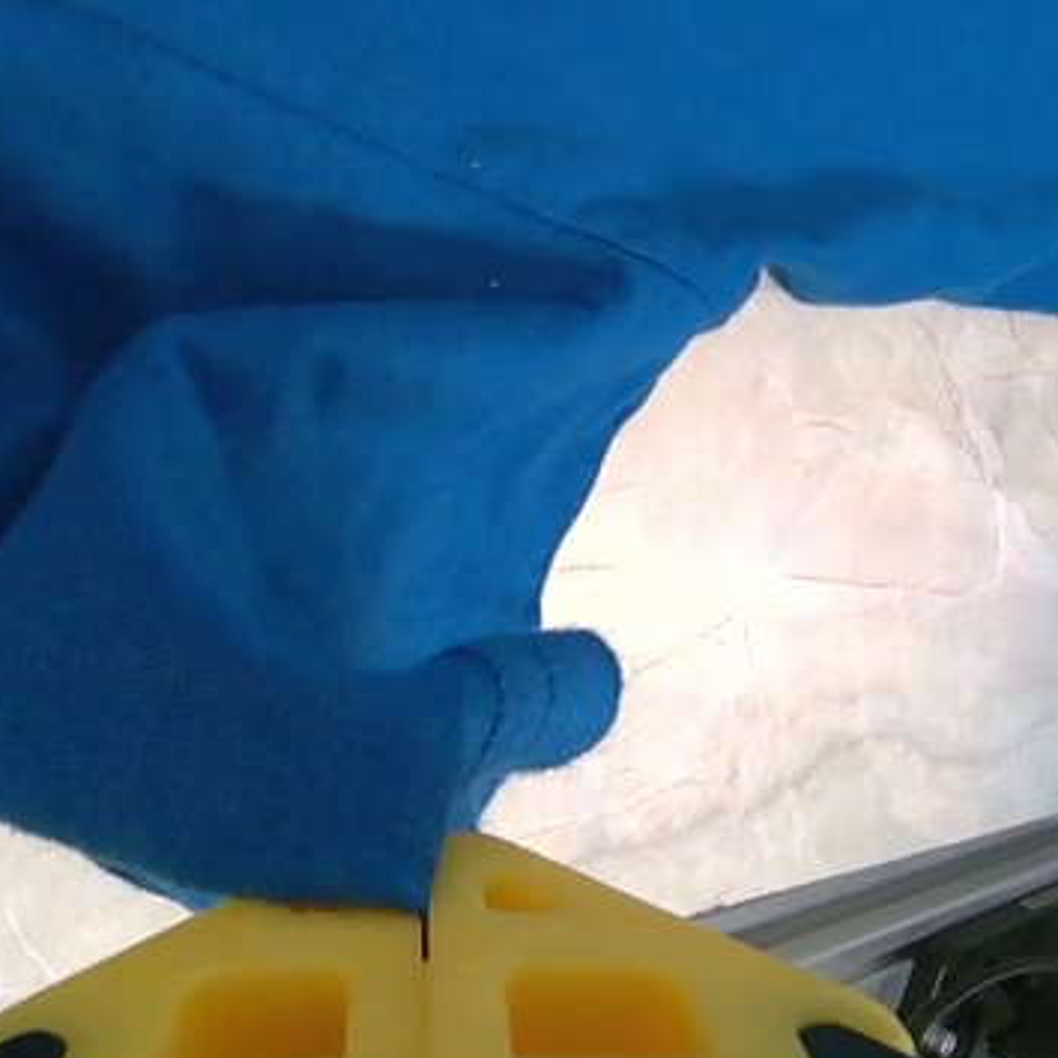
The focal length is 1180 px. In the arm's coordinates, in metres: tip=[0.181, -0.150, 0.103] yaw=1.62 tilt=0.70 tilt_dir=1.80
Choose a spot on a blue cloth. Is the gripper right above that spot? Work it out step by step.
Blue cloth: pixel (225, 724)
Where the gripper would land: (4, 561)
Error right in the picture ≈ -0.012 m (measured in the arm's xy plane; from this camera angle, the point appears right of the landing spot)
Error up in the picture ≈ 0.018 m (measured in the arm's xy plane; from this camera angle, the point appears below the landing spot)
Picture right, in the arm's axes = (cos(yaw), sin(yaw)) = (cos(1.62), sin(1.62)) = (-0.049, 0.999)
Picture up, in the arm's axes = (-sin(yaw), cos(yaw)) = (-0.999, -0.049)
Move = error right * picture right + error up * picture up = -0.012 * (-0.049, 0.999) + 0.018 * (-0.999, -0.049) = (-0.017, -0.013) m
Goal = tip + move = (0.181, -0.150) + (-0.017, -0.013) = (0.164, -0.163) m
Distance to move = sqrt((-0.017)^2 + (-0.013)^2) = 0.021 m
Lined up (within 0.02 m)? 0.021 >= 0.02, so no
